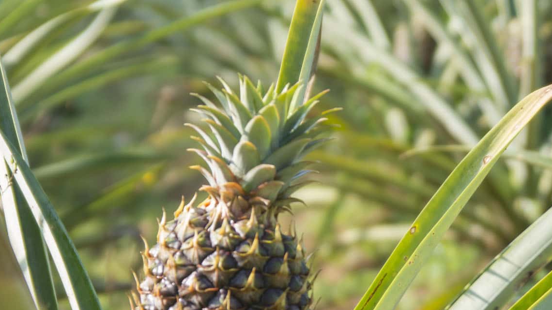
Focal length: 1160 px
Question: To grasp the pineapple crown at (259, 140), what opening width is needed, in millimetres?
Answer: My estimate is 88 millimeters.

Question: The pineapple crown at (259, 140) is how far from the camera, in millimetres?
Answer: Depth: 760 millimeters.

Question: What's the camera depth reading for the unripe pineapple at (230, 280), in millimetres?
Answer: The camera is 716 millimeters from the unripe pineapple at (230, 280).

